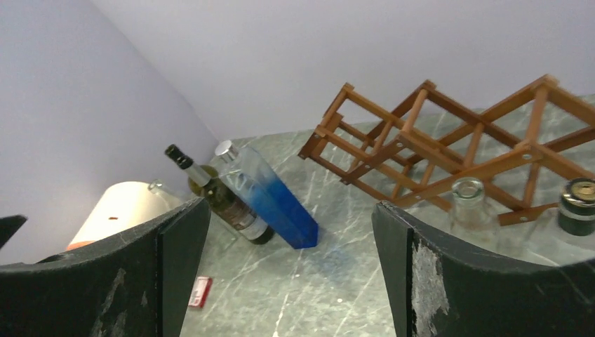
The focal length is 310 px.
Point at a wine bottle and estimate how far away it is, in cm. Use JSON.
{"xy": [228, 206], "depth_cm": 63.8}
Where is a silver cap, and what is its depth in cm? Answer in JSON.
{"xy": [226, 151], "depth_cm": 48.6}
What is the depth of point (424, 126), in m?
0.74
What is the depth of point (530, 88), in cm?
40.3
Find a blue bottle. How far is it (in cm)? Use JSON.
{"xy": [248, 175], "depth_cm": 51.0}
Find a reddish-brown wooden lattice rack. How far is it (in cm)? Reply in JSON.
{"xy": [530, 152], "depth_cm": 33.4}
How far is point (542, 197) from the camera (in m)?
0.52
